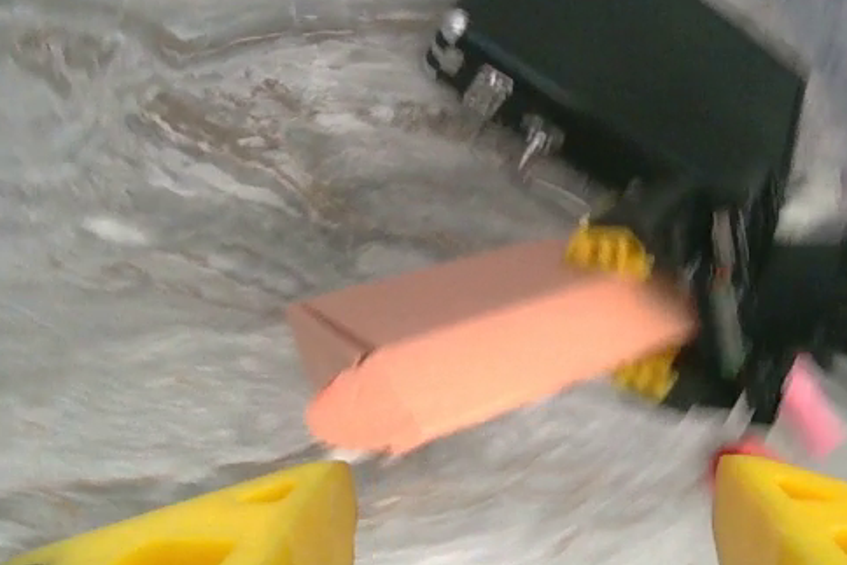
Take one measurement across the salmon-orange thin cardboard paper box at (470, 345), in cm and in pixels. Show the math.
Real span ≈ 16.2 cm
Endpoints: (314, 386), (675, 293)
Span in pixels = √((675 − 314)² + (386 − 293)²) = 373 px
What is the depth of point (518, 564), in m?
0.409
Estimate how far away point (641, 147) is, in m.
0.496
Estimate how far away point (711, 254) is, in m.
0.292
